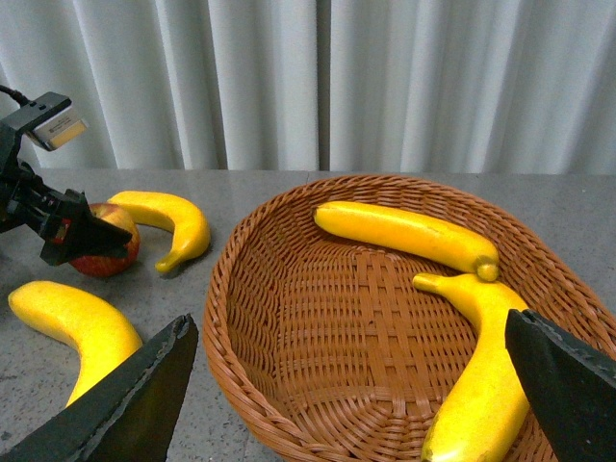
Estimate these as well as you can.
Question: Cutting the print down the middle and keeping only the right piece, would you still have most of the curved banana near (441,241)? Return JSON.
Answer: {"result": "yes"}

Question: Moving rightward in the image from the apple, is the gripper heading toward or away from the curved banana? Return JSON.
Answer: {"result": "toward"}

Question: If this photo were flipped vertically, would the apple appear on the right or left side of the gripper? Return JSON.
Answer: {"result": "left"}

